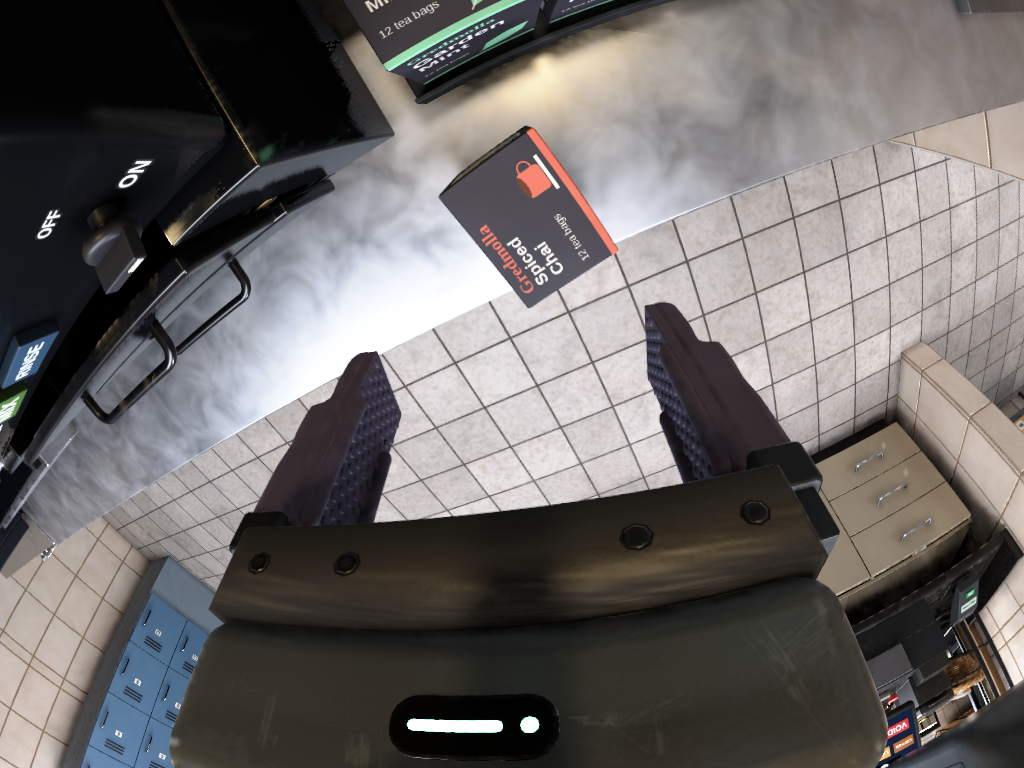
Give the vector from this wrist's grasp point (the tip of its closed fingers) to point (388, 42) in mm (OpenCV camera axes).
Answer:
(-61, -160, 21)

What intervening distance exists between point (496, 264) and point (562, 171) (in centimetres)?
6.6

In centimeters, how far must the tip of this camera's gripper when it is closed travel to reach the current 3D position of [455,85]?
24.0

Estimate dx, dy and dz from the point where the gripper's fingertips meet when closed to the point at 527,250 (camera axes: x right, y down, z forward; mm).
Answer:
(8, -70, 104)

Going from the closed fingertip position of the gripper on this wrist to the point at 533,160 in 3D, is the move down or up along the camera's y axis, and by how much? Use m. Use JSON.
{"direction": "up", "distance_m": 0.114}

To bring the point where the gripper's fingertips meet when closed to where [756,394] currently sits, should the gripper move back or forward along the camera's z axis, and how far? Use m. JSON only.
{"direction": "back", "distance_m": 0.060}

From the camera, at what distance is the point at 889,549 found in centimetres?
117.1

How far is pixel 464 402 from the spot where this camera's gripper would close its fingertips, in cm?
142.2

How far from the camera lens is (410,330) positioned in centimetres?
40.1

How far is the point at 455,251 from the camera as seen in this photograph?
1.187 ft

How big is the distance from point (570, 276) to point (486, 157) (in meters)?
0.087

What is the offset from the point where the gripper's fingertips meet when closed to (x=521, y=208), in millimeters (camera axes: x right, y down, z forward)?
(4, -91, 90)

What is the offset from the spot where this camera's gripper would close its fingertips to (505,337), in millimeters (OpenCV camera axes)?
(-21, -138, 1275)

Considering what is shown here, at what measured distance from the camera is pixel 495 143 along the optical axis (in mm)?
314

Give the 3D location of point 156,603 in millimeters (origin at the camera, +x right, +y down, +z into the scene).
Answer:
(-2157, 1332, 1959)

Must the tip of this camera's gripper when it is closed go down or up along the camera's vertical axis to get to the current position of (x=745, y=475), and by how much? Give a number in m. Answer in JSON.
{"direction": "down", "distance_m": 0.021}

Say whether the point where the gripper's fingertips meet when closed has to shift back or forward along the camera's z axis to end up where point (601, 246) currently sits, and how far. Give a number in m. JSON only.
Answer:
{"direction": "forward", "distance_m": 0.102}

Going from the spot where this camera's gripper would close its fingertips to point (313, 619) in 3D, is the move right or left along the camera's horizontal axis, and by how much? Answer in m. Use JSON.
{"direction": "left", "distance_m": 0.029}

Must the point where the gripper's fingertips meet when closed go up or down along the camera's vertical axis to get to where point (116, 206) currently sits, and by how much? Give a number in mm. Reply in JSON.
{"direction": "up", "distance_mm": 50}

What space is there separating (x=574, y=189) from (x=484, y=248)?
0.203 ft
